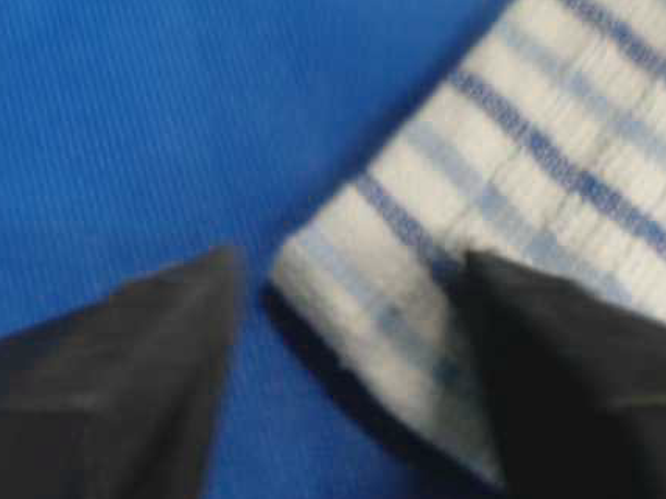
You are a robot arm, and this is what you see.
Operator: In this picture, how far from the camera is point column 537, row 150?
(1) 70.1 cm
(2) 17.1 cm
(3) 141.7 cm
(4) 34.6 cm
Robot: (2) 17.1 cm
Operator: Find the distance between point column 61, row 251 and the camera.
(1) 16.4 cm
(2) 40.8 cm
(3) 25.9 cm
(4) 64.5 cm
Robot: (1) 16.4 cm
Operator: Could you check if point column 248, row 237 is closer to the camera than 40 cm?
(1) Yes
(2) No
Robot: (1) Yes
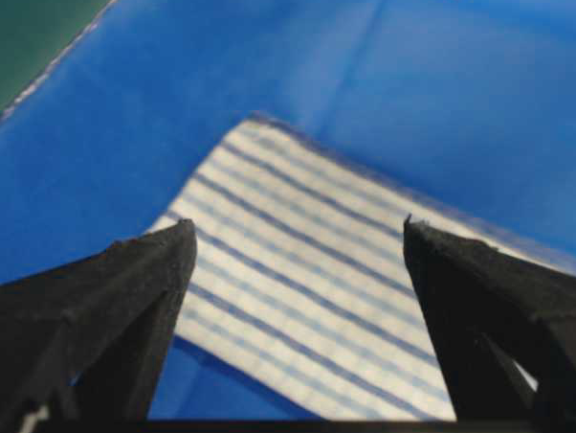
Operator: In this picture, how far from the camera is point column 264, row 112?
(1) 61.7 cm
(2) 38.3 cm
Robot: (2) 38.3 cm
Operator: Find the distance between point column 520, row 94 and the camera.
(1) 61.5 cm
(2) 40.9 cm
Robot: (2) 40.9 cm
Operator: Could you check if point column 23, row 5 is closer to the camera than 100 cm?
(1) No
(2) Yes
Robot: (2) Yes
